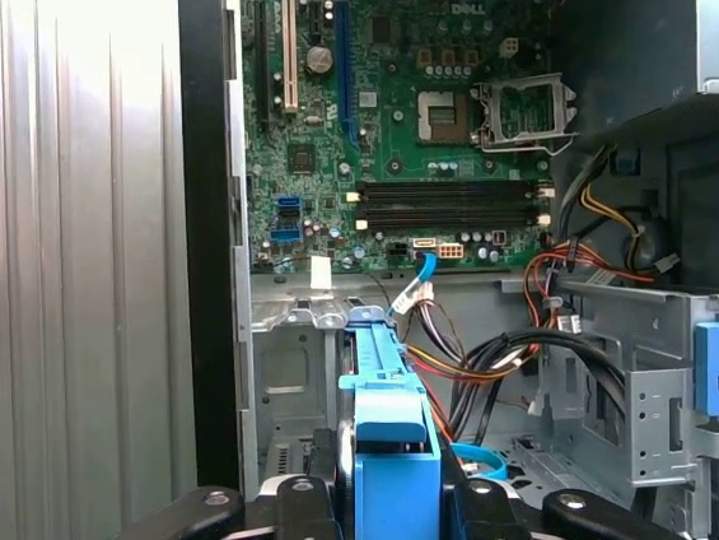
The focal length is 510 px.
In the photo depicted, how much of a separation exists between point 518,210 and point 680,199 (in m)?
0.136

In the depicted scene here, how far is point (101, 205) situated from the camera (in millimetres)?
382

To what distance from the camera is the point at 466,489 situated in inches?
4.30

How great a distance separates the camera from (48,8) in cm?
37.3

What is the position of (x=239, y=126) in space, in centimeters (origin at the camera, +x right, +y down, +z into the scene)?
(-5.5, -6.6, 22.9)

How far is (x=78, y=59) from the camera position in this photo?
37.7 cm

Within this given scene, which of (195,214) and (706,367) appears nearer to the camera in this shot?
(195,214)

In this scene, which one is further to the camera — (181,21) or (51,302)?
(51,302)

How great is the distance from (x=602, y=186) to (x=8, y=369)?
0.496 meters

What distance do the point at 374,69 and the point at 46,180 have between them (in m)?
0.267

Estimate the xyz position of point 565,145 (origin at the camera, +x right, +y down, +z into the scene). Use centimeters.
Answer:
(15.6, -9.4, 38.2)

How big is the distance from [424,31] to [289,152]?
0.141 meters

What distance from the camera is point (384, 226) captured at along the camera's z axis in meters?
0.387

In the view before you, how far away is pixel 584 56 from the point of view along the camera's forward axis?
361mm

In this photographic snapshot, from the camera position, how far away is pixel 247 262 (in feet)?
0.766

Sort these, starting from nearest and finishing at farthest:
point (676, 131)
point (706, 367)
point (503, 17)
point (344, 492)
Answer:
1. point (344, 492)
2. point (706, 367)
3. point (676, 131)
4. point (503, 17)

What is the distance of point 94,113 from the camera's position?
380mm
